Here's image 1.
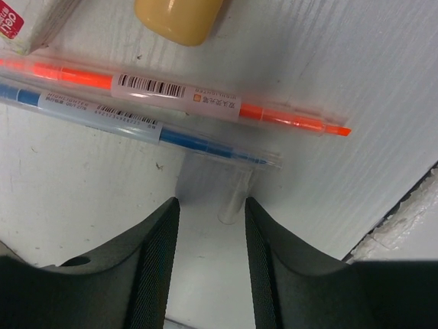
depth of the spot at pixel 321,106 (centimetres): 11.6
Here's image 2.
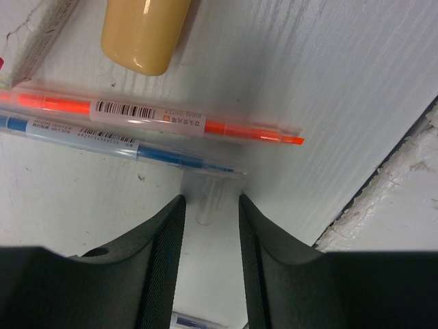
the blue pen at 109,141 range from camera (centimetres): 12.1
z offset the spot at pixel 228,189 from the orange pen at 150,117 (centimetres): 3.3
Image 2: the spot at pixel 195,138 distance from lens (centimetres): 12.5
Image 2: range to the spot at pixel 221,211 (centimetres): 15.5
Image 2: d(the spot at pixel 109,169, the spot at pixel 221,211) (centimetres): 6.5
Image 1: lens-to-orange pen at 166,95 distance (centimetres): 11.0
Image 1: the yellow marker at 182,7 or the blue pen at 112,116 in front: yellow marker
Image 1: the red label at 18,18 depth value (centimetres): 9.1
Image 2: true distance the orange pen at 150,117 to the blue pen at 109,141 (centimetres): 2.4
